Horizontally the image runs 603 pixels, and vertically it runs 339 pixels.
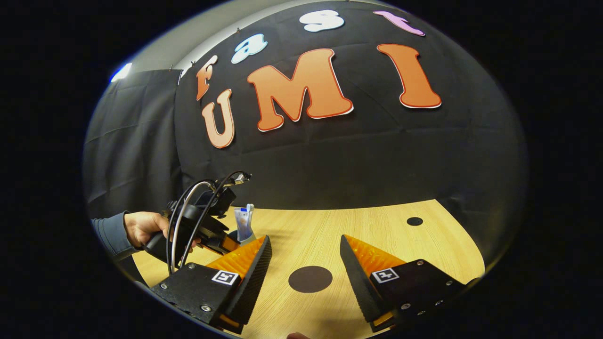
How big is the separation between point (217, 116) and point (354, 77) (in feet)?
1.991

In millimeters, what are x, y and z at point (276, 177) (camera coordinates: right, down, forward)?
(-99, 12, 566)

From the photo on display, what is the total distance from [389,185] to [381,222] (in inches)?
5.47

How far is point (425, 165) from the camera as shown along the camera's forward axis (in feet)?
1.145

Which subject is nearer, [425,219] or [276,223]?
[425,219]

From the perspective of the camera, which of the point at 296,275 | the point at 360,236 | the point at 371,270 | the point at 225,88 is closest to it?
the point at 371,270

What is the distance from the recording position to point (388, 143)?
14.77 inches

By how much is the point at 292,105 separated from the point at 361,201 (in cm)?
42.4

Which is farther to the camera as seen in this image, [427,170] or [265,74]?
[265,74]

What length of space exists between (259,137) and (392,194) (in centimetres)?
52.2

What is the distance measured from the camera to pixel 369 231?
1.129 feet

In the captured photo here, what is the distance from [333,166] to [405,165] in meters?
0.233

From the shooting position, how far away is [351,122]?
0.395 m

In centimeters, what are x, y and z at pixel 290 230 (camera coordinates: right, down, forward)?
(-3.8, 19.7, 43.7)

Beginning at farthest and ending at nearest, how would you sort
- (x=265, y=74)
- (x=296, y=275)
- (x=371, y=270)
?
(x=265, y=74)
(x=296, y=275)
(x=371, y=270)

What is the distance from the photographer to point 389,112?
337 mm

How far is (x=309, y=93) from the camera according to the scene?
40.2 cm

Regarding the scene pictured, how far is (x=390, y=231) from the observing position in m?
0.314

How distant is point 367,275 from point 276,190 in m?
0.537

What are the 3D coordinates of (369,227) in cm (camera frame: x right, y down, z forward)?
(18.3, 16.6, 36.4)

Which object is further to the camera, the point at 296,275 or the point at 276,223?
the point at 276,223

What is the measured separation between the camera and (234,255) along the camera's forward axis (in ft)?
0.330

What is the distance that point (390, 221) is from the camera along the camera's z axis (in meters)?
0.362
